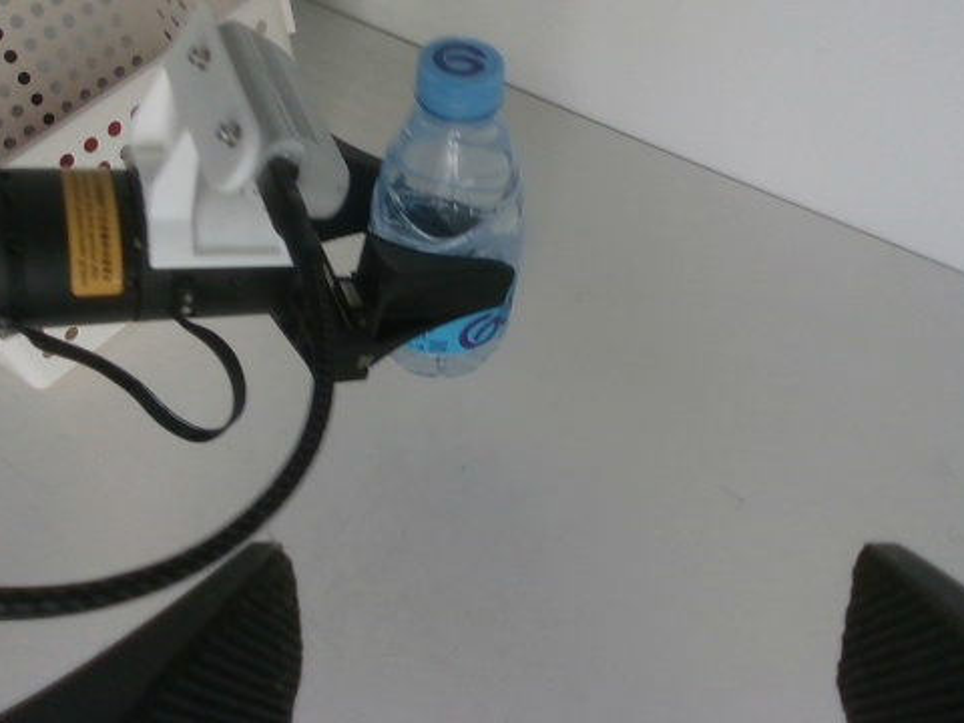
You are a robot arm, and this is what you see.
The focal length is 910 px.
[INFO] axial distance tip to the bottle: 22.5 centimeters
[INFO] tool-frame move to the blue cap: Left 3.0 centimeters, up 5.8 centimeters, forward 22.9 centimeters
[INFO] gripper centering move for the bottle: Left 3.5 centimeters, up 1.6 centimeters
